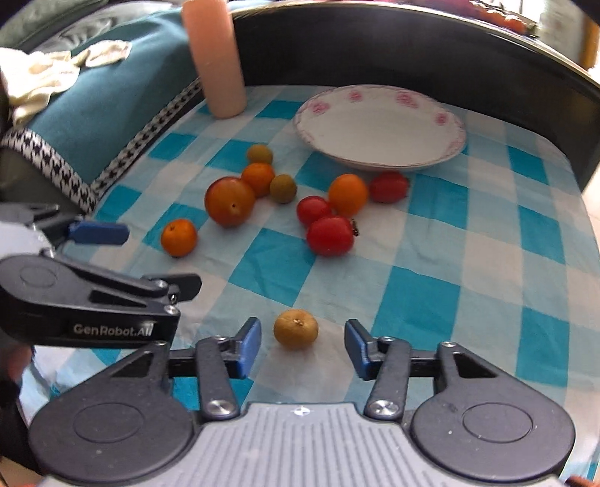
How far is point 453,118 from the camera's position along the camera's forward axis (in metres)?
0.25

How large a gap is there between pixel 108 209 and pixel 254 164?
0.20m

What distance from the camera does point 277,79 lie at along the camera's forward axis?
38.9 cm

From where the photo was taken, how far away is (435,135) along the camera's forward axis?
26.6 centimetres

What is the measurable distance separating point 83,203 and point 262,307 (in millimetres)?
269

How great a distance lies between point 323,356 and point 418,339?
0.210 ft

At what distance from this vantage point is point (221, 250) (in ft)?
0.75

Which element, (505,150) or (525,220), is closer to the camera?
(525,220)

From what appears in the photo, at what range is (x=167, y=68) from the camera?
30.1cm

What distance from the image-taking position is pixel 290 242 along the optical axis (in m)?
0.23

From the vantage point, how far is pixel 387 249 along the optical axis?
0.21 metres

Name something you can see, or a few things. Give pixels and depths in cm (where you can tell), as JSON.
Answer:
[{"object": "small orange", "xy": [179, 238], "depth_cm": 21.6}, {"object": "empty flowered plate", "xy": [379, 163]}, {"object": "floor", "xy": [594, 195]}, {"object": "small yellow fruit", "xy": [296, 329], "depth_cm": 16.5}]

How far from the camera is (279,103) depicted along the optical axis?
36.5 cm

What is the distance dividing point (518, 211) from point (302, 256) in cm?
21.7

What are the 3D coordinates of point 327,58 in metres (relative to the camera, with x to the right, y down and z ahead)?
(0.038, -0.292, 0.326)

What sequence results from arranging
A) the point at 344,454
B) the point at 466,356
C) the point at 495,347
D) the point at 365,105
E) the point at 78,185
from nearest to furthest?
the point at 344,454
the point at 466,356
the point at 495,347
the point at 78,185
the point at 365,105

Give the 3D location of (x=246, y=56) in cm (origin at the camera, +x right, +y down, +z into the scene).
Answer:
(-9.1, -33.7, 36.3)

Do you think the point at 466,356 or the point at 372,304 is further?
the point at 372,304
